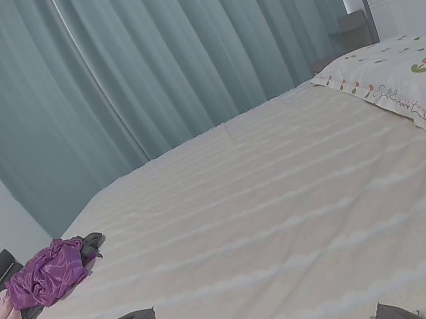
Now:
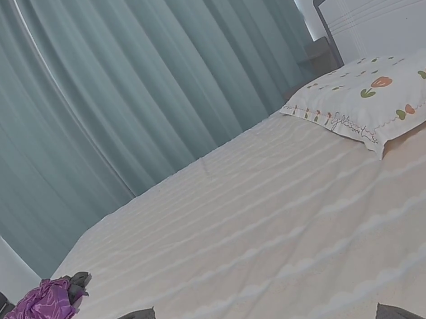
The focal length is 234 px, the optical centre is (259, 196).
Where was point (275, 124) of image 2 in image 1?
[306, 94]
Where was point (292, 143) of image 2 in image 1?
[328, 113]
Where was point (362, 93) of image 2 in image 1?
[413, 68]
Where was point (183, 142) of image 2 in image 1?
[204, 108]
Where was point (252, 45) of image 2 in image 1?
[283, 12]
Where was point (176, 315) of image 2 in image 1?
[208, 283]
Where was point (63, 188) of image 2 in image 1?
[77, 148]
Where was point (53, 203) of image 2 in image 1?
[65, 163]
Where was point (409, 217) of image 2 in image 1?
out of view
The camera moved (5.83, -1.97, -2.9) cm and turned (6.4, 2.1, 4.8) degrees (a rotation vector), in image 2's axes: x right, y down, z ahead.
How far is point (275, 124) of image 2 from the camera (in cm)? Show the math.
In image 1: (306, 94)
Lens distortion: too large to triangulate
Depth: about 100.1 cm
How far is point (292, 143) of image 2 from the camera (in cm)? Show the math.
In image 1: (328, 113)
Lens distortion: too large to triangulate
Depth: about 69.0 cm
